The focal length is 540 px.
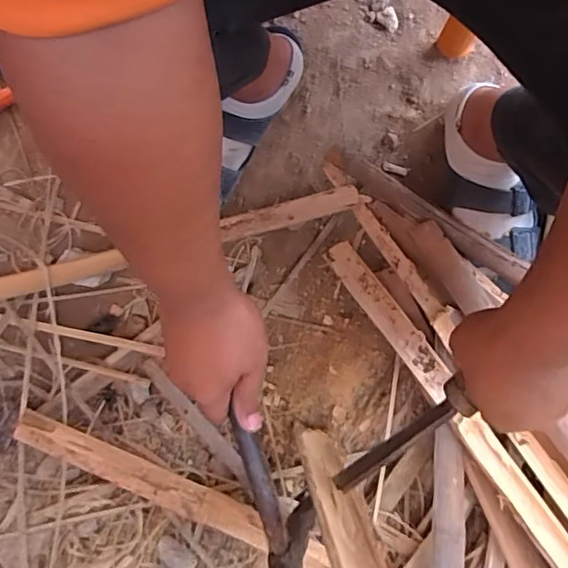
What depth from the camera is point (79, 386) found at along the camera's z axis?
0.654m

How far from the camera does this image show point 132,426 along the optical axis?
25.95 inches

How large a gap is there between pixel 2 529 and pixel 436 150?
2.131 ft

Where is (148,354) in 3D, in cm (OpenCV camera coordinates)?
(-15.7, 6.9, 66.6)

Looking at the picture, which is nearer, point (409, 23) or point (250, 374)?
point (250, 374)

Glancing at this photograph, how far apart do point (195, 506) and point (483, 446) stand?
298mm

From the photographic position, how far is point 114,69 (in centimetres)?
24.3

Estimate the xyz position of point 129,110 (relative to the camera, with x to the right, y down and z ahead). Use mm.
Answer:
(-77, -89, 257)

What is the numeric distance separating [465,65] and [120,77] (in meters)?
0.564

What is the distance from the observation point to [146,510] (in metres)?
0.652

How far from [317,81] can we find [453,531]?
1.701 ft

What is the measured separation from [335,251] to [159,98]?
1.297 ft

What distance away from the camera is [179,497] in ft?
2.016

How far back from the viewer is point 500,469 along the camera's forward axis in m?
0.595

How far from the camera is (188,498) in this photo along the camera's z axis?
2.023 ft

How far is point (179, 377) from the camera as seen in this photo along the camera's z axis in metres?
0.454

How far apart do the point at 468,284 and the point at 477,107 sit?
0.196 metres

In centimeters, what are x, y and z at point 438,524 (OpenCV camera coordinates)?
(15.5, 22.4, 61.1)

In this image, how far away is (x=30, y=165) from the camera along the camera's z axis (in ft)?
2.182
